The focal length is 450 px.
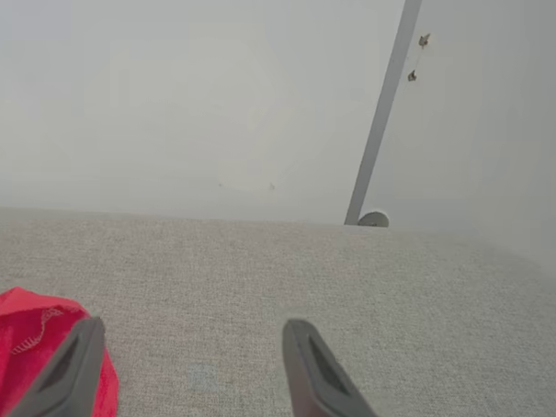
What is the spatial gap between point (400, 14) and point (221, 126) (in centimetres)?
22.2

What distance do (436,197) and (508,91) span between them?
0.150m

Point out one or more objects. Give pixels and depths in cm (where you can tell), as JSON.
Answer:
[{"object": "red hem", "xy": [32, 336]}, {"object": "pale wall", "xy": [61, 59], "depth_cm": 48.0}]

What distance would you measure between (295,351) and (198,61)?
18.46 inches

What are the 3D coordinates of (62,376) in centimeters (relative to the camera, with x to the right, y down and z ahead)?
(-4.0, 3.2, 7.7)

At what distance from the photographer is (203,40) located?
1.649 ft

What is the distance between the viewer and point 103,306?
10.49 inches

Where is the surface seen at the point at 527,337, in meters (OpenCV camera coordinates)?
(0.156, 0.083, 0.313)

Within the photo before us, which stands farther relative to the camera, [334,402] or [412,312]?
[412,312]

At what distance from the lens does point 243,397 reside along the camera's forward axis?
23.0 centimetres

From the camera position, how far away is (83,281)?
0.933 feet

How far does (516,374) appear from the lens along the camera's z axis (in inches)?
11.17

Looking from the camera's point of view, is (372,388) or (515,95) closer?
(372,388)

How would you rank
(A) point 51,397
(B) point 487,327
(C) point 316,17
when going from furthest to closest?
1. (C) point 316,17
2. (B) point 487,327
3. (A) point 51,397

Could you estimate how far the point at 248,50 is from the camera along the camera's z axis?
0.517 m

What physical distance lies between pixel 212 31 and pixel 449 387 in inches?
16.05

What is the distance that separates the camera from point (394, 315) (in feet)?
1.015

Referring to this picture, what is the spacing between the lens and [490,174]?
0.666 meters
